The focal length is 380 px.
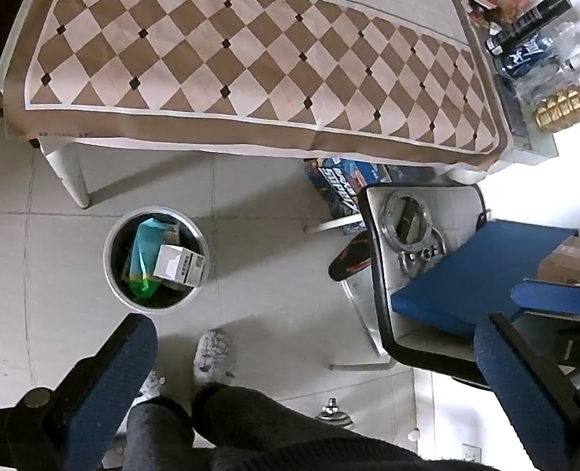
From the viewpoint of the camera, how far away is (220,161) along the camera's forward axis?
1237mm

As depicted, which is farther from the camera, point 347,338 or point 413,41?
point 347,338

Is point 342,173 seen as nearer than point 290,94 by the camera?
No

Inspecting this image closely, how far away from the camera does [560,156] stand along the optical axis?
83.6 cm

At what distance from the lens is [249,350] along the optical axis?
3.799ft

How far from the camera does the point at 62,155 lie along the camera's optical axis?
61.6 centimetres

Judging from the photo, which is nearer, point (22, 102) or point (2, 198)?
point (22, 102)

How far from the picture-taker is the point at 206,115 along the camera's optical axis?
48.3 cm

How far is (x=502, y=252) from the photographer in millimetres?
834

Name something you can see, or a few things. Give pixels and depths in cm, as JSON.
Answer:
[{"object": "checked tablecloth", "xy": [248, 42], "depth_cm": 50.0}]

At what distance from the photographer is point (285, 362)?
3.921 feet

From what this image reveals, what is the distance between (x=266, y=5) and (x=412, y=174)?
30.94 inches

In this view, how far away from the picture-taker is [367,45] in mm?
594

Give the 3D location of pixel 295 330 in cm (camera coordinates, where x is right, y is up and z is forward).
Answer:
(1.7, -31.3, 122.9)

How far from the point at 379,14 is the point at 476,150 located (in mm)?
333

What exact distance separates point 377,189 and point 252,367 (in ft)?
2.181

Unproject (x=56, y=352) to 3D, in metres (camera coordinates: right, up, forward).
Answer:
(-0.678, -0.346, 0.926)

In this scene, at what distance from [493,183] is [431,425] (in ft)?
3.086
